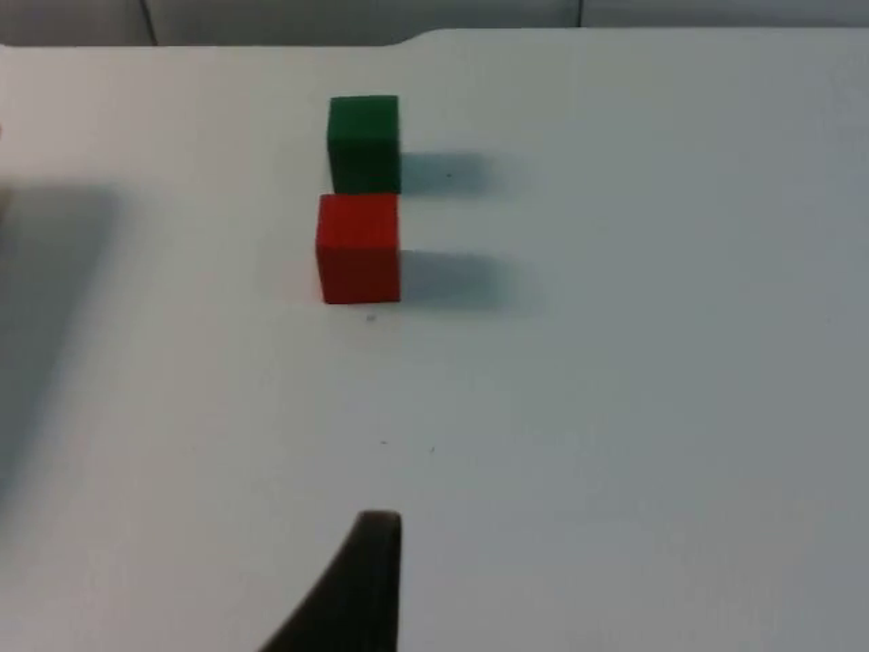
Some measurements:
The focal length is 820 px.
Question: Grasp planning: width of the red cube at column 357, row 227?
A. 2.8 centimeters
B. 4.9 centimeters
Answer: B.

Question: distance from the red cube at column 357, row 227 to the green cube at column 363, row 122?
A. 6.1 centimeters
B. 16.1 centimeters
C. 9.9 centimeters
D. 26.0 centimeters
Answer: C.

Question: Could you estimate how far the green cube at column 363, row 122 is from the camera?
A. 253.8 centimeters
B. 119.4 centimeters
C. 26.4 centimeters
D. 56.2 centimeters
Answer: D.

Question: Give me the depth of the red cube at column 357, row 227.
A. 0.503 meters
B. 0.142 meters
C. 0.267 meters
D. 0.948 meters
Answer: A.

